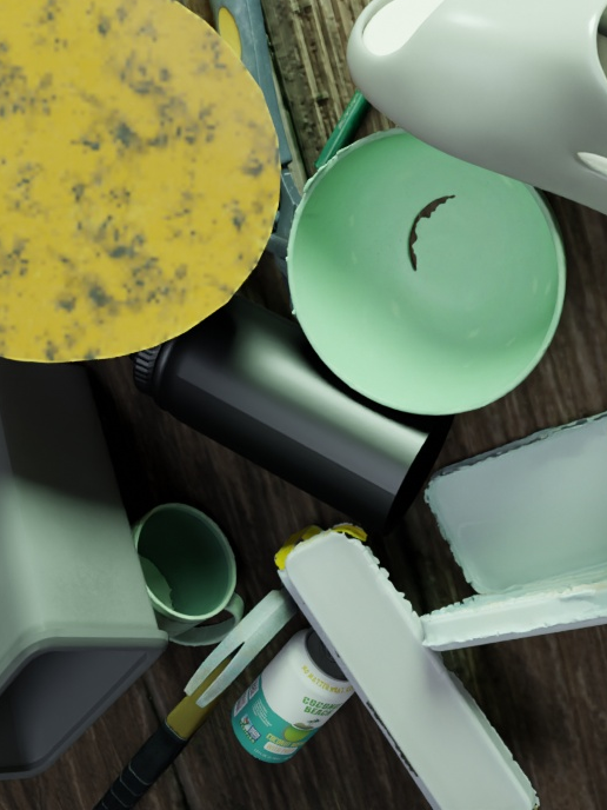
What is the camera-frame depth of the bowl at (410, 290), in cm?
57.9
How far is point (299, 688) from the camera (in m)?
0.713
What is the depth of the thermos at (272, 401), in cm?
64.9
